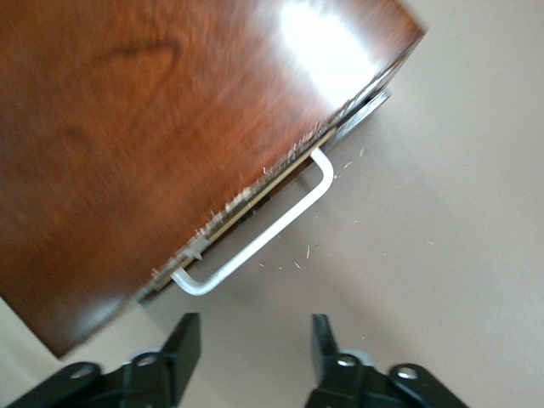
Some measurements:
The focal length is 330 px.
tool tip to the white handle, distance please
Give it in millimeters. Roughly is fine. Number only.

133

